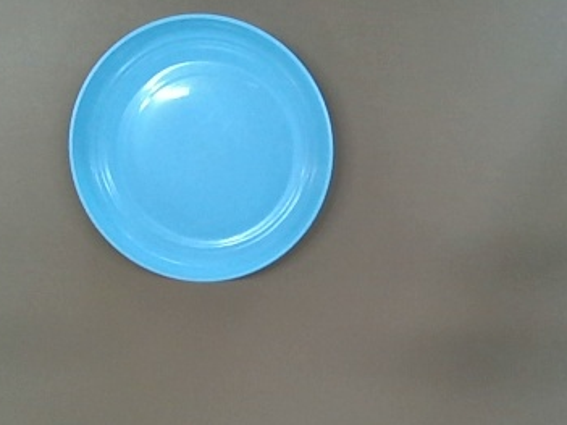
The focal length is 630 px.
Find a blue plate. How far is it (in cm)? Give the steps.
Location: (202, 149)
Opposite edges: (201, 15), (201, 281)
Size in pixels = 281 − 15 = 266 px
Actual size ≈ 20.1 cm
Distance = focal length × actual size / size in pixels = 630 × 20.1 / 266 = 47.6 cm
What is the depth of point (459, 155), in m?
0.481
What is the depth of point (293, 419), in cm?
53.2
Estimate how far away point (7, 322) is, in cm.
53.2
